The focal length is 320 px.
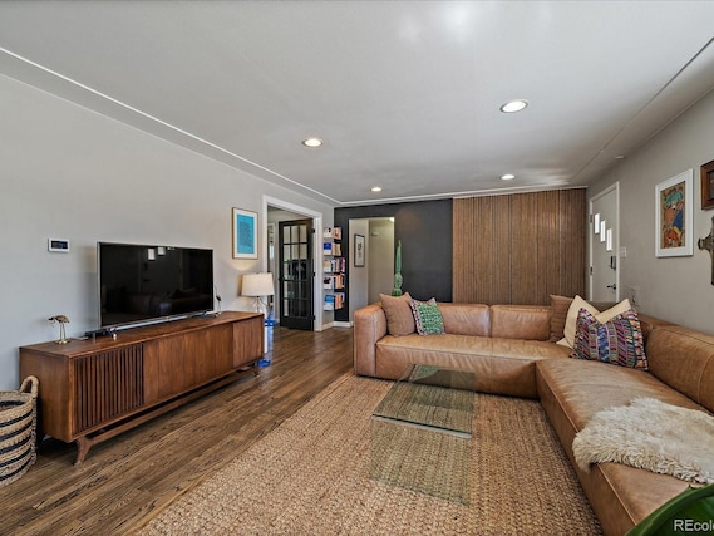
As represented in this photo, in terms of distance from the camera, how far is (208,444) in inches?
83.0

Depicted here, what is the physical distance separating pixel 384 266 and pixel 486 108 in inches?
202

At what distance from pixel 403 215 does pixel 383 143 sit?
2736mm

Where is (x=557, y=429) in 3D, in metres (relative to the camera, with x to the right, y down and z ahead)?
(1.27, 1.03, 2.06)

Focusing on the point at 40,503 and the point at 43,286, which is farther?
the point at 43,286

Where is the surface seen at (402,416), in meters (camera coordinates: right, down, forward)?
(0.26, 0.87, 1.90)

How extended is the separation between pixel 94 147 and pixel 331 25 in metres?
2.03

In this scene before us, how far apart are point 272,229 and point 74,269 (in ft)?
13.5

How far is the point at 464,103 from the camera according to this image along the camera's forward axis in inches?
89.1

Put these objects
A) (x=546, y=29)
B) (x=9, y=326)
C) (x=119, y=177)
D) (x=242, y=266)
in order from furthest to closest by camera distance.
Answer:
(x=242, y=266) > (x=119, y=177) > (x=9, y=326) > (x=546, y=29)

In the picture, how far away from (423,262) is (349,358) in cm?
228

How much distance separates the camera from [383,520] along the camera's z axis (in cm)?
149

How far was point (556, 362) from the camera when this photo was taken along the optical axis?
8.25 feet

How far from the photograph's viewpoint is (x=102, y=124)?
242 cm

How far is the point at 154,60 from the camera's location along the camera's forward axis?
5.84 ft

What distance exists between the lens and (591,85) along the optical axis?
2067mm

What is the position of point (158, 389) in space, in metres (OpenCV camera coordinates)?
(-1.44, 0.88, 2.32)

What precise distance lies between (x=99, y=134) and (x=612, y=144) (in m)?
4.35

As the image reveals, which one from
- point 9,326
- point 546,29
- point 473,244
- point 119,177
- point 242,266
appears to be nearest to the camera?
point 546,29

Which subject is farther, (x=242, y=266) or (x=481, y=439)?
(x=242, y=266)

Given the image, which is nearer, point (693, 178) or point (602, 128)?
point (693, 178)

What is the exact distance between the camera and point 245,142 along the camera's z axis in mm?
2932

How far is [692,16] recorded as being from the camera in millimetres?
1504
